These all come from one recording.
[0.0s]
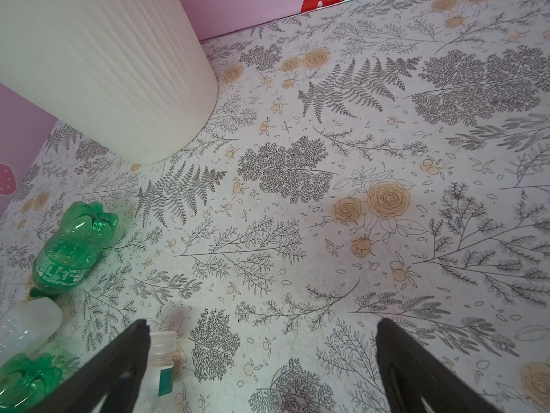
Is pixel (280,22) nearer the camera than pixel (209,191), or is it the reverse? It looks like pixel (209,191) is nearer.
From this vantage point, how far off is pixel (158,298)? 0.282 m from the camera.
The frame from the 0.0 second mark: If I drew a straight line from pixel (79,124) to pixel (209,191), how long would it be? 0.189 m
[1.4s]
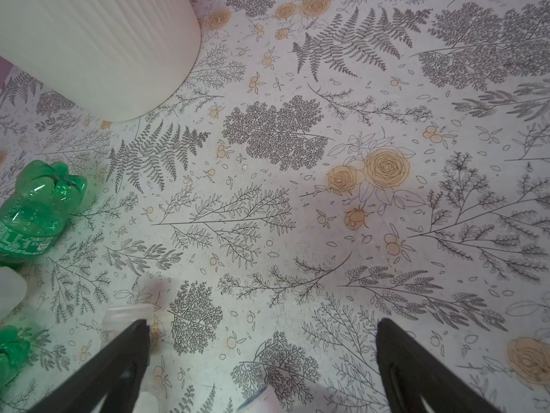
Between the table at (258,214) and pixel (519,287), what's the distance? Straight line: 0.211 m.
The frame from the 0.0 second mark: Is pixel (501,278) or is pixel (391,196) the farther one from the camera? Pixel (391,196), I'd say.
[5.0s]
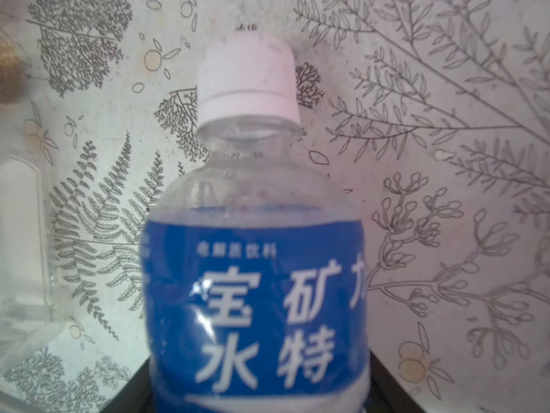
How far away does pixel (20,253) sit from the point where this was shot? About 0.127 m.
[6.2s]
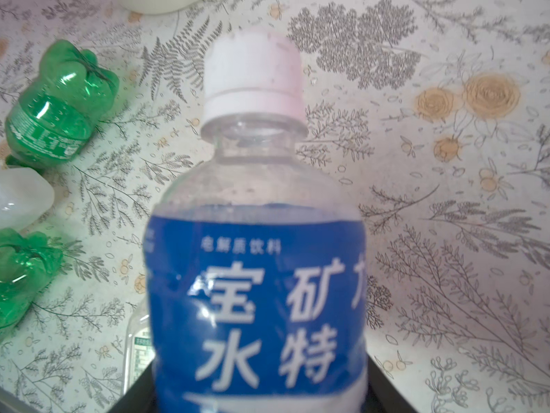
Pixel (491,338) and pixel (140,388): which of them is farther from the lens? pixel (491,338)
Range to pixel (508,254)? Close to 0.181 m.
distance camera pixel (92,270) About 0.236 m from the camera.
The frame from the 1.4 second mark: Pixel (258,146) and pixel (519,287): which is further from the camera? Farther: pixel (258,146)
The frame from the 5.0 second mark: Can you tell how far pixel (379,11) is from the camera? Depth: 0.091 m.
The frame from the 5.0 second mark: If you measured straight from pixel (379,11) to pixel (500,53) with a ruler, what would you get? Close to 0.045 m.
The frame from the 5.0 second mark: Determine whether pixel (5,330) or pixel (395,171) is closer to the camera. Pixel (395,171) is nearer the lens.
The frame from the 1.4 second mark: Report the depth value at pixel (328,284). 0.210 m.
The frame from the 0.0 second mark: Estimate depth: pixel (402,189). Its depth is about 0.248 m.
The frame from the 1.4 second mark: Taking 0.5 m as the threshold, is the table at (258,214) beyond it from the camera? no
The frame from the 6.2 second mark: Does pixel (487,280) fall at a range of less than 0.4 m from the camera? yes
